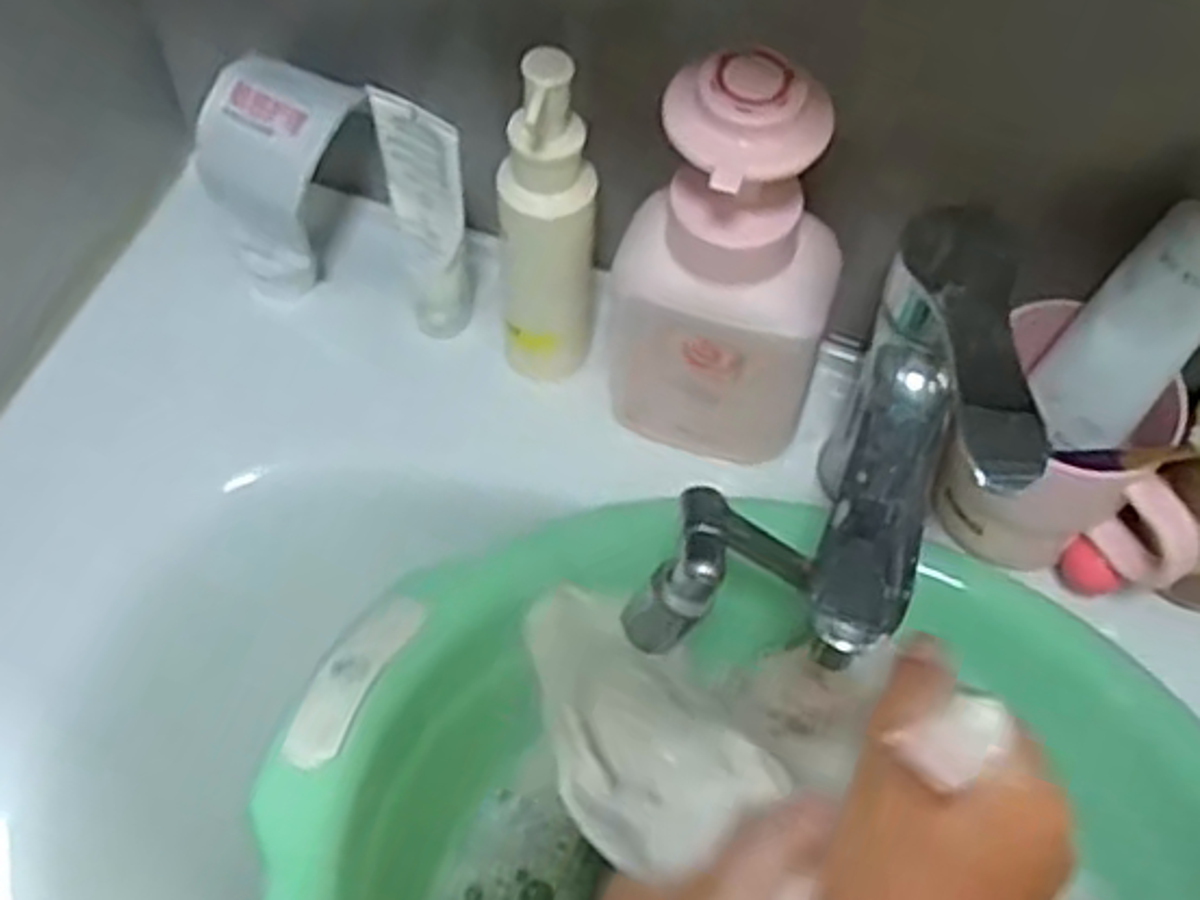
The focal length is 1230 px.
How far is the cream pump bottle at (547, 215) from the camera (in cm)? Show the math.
Opposite edges: (547, 47), (547, 381)
True size: about 14.3 cm
Apparent size = 381 - 47 = 334 px
Distance from the camera = focal length * true size / apparent size = 1230 * 14.3 / 334 = 52.7 cm
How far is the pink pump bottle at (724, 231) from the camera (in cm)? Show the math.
Opposite edges: (777, 52), (669, 446)
True size: about 17.0 cm
Apparent size = sqrt((777 - 669)^2 + (446 - 52)^2) = 409 px
Distance from the camera = focal length * true size / apparent size = 1230 * 17.0 / 409 = 51.1 cm
